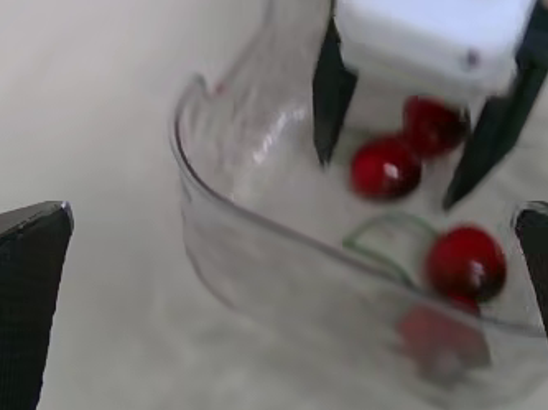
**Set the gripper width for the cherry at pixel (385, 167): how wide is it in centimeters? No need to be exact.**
3 cm

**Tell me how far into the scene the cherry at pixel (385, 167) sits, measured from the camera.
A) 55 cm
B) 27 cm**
B) 27 cm

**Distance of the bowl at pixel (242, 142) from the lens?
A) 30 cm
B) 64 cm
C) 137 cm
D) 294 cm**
A) 30 cm

